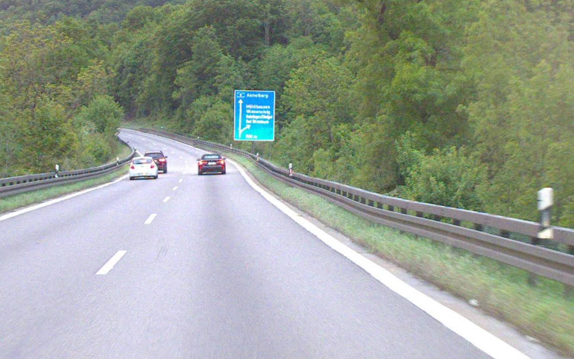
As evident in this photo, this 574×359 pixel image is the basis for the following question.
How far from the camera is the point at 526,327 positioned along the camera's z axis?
15.7 m

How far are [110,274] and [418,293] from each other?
4.91 metres

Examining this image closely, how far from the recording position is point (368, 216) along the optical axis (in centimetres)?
3641

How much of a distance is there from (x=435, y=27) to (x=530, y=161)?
1197 inches

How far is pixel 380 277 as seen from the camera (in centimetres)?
2205

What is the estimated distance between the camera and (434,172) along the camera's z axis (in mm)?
69155

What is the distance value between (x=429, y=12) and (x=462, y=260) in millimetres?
55154

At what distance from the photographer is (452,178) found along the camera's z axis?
64740 mm

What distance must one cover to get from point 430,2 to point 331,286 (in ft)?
185

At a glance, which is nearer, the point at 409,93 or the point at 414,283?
the point at 414,283

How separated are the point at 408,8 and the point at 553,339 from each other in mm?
65117

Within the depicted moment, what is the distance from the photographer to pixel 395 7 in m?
78.3

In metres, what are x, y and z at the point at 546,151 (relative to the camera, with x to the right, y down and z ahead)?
(7.58, -0.82, 46.50)

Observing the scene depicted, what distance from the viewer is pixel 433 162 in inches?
2722

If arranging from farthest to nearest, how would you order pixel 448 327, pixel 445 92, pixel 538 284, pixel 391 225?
pixel 445 92 > pixel 391 225 > pixel 538 284 > pixel 448 327

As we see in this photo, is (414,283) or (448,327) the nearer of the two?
(448,327)

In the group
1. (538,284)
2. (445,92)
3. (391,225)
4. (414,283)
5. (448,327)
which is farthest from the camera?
(445,92)

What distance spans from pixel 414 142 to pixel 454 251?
174 ft

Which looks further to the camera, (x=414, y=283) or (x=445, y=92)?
(x=445, y=92)

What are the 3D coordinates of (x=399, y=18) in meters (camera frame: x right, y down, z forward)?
(5.55, -7.90, 78.50)

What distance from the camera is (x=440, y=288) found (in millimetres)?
20761

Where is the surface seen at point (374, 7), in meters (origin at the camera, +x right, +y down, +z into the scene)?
(4.35, -8.43, 78.35)

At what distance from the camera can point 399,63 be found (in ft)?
254
